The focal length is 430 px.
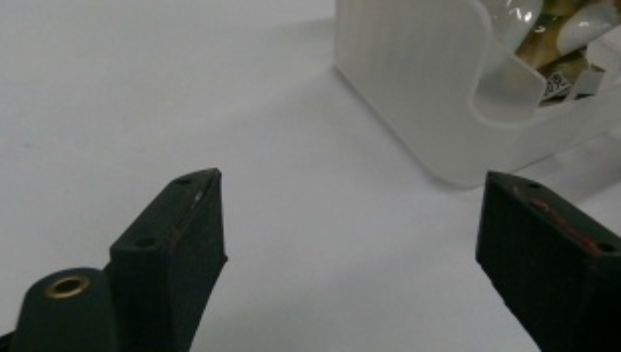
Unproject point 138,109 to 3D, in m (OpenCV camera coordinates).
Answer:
(-0.096, -0.037, 0.242)

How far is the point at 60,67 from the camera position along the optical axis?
0.259 metres

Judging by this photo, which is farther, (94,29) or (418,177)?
(94,29)

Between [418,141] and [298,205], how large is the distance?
7.3 centimetres

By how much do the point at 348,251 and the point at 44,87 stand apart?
19.6 centimetres

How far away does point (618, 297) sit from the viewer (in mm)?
70

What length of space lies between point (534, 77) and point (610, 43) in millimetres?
183

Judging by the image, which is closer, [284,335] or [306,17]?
[284,335]

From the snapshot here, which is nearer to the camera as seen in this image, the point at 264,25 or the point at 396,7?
the point at 396,7

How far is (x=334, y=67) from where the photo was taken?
0.286 metres

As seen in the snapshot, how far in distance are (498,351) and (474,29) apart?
0.413ft

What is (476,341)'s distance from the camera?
0.172 meters

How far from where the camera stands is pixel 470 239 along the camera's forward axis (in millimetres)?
205

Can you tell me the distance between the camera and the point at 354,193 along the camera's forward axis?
217mm

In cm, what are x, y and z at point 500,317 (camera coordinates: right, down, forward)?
(7.9, 5.9, 18.0)

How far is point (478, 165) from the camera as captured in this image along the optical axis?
210mm

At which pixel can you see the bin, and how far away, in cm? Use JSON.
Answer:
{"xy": [416, 65], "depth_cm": 20.5}

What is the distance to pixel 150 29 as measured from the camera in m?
0.295
